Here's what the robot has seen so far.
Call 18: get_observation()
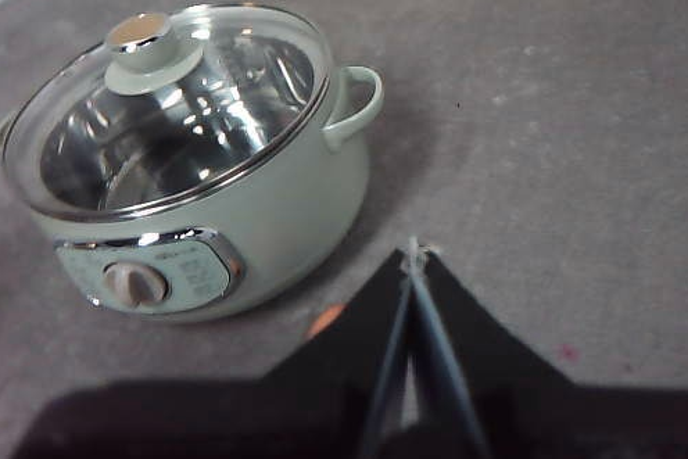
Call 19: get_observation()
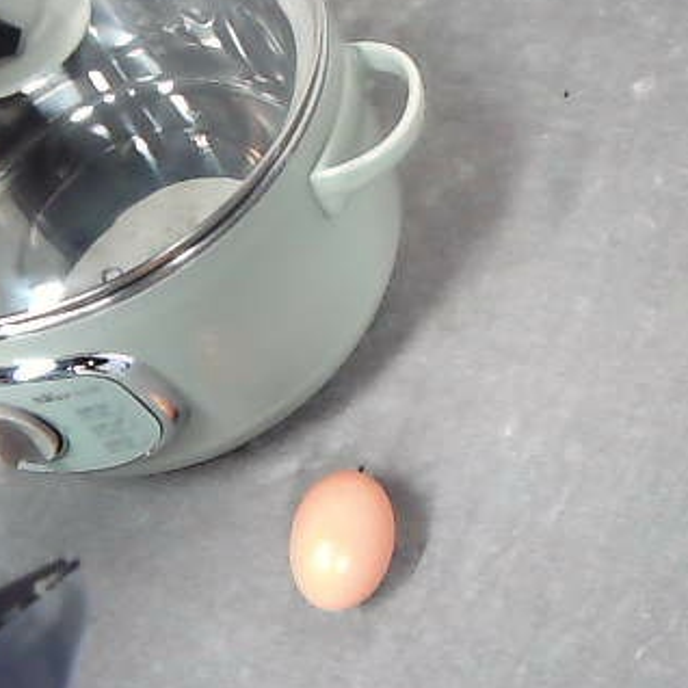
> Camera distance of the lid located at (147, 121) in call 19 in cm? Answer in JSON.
{"value_cm": 48.1}
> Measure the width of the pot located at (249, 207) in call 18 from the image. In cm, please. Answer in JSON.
{"value_cm": 22.0}
